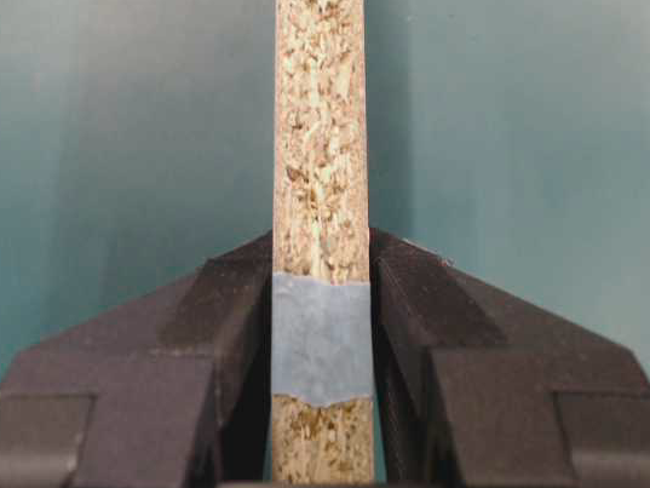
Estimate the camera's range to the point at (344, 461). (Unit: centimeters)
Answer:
That's 12.8 cm.
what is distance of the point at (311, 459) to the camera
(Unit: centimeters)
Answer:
The point at (311, 459) sits about 12.1 cm away.
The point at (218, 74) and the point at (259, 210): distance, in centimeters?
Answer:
3.3 cm or so.
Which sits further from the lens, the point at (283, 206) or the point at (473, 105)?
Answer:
It's the point at (473, 105).
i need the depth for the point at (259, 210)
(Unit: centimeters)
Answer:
16.8 cm, roughly.
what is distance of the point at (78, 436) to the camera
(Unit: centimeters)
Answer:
Its depth is about 7.2 cm.
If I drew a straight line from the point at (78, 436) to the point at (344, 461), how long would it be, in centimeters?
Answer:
Roughly 6.4 cm.
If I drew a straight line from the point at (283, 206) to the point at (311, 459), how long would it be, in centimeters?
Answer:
roughly 4.5 cm
